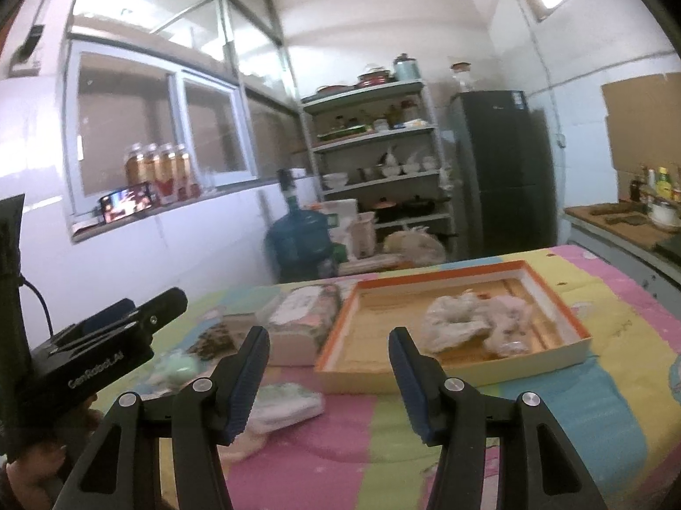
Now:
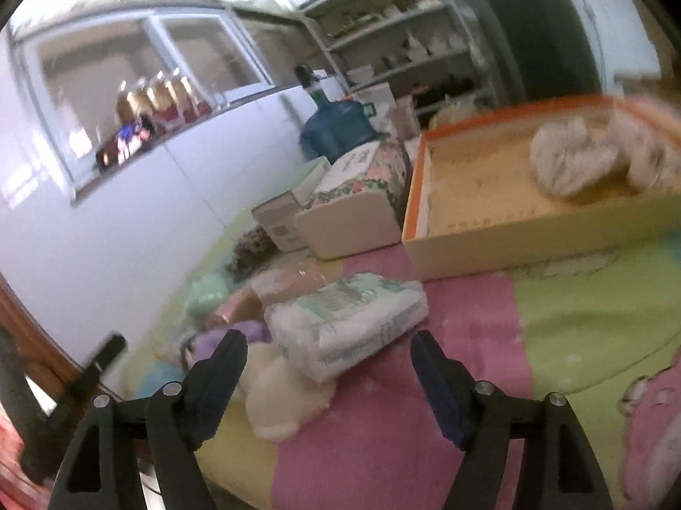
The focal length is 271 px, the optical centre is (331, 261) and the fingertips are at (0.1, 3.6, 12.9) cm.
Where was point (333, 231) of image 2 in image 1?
[276, 350]
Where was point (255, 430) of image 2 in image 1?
[220, 454]
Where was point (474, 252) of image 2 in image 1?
[356, 383]
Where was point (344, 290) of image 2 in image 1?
[277, 390]
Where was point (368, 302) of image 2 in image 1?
[290, 399]
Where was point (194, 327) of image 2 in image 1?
[170, 388]
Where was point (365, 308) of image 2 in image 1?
[288, 402]
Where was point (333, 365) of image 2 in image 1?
[266, 426]
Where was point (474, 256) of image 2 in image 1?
[355, 385]
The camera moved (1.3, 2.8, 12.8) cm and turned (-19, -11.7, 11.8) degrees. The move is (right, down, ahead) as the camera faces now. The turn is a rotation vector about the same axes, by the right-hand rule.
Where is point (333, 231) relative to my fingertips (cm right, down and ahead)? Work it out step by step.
Match in image 1: (276, 350)
Lens distortion: too large to triangulate
Estimated depth ≈ 22.1 cm
Right of the camera = (x - centre x) × depth / focal length = (333 - 331) × 22.1 / 271 = 0.2 cm
Down from the camera = (y - centre y) × depth / focal length = (231 - 261) × 22.1 / 271 = -2.4 cm
Offset = (right, down, depth) - fingertips = (0.2, -2.4, 22.1) - (0.1, 3.6, 12.9) = (0.1, -6.0, 9.2) cm
Between the fingers? no
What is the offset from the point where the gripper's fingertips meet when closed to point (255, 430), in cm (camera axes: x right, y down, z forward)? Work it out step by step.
Match in image 1: (220, 454)
Lens distortion: too large to triangulate
Estimated depth ≈ 11.4 cm
Right of the camera ≈ -3.8 cm
Down from the camera ≈ 8.6 cm
Offset = (right, down, depth) - fingertips = (-3.8, 8.6, 11.4) - (0.1, 3.6, 12.9) = (-3.9, 5.0, -1.5) cm
Between the fingers? no
